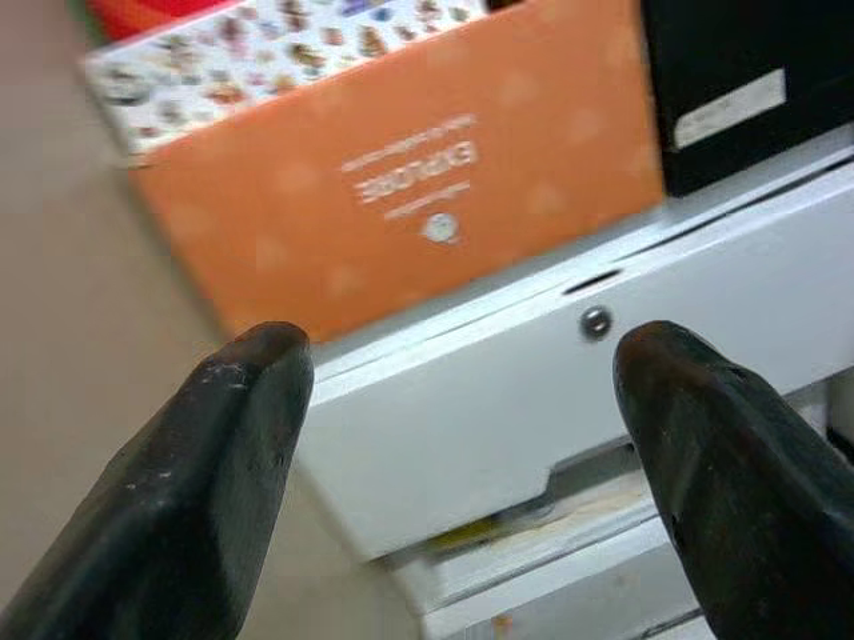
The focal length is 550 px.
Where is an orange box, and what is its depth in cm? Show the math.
Location: (404, 176)
Opposite edges: (188, 265), (646, 78)
Size in pixels = sqrt((646 - 188)^2 + (265 - 78)^2) = 495 px
True size: about 29.0 cm
Distance from the camera = focal length * true size / size in pixels = 550 * 29.0 / 495 = 32.2 cm
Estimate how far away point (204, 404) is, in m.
0.067
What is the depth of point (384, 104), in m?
0.298
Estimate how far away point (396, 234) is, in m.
0.335
